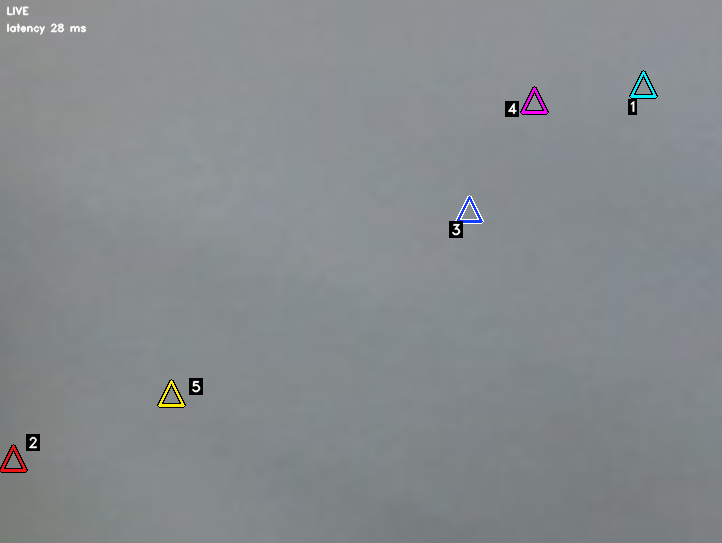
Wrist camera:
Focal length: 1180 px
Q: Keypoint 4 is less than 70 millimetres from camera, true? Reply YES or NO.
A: NO
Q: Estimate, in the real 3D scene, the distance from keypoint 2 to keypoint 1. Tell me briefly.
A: They're about 107 millimetres apart.
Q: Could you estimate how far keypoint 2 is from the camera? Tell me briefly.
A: 153 millimetres or so.
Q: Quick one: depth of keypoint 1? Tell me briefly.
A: The depth is 183 millimetres.
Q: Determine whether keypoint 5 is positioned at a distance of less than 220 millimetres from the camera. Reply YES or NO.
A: YES
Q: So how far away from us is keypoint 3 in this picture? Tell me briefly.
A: Around 171 millimetres.
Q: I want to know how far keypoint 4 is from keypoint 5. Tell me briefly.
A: 72 millimetres
